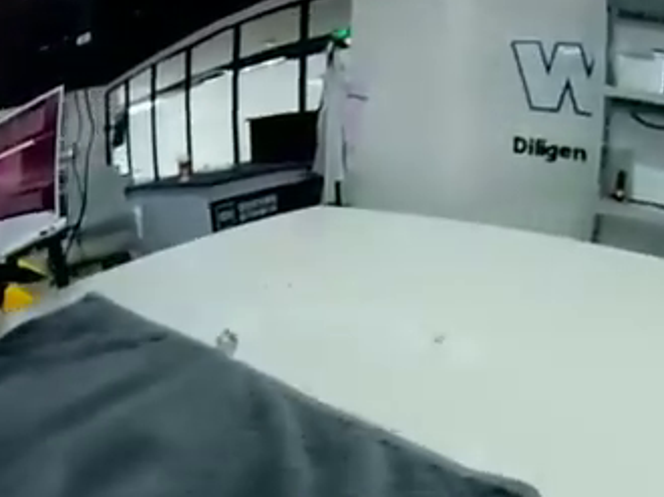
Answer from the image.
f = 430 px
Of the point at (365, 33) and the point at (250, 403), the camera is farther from the point at (365, 33).
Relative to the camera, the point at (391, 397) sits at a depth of 0.33 m.
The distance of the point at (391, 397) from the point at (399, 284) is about 0.27 m.
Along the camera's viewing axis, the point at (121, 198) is 2.68 m out.
